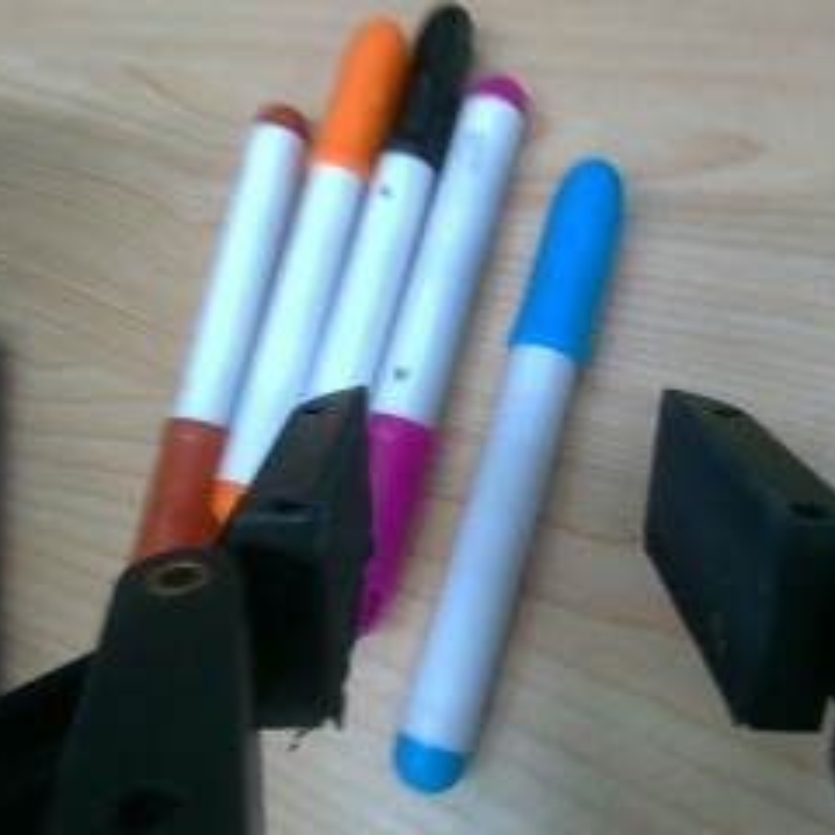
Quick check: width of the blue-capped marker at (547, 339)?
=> about 1.3cm
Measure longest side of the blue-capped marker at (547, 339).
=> about 13.5cm
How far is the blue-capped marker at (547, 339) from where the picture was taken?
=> about 15.8cm
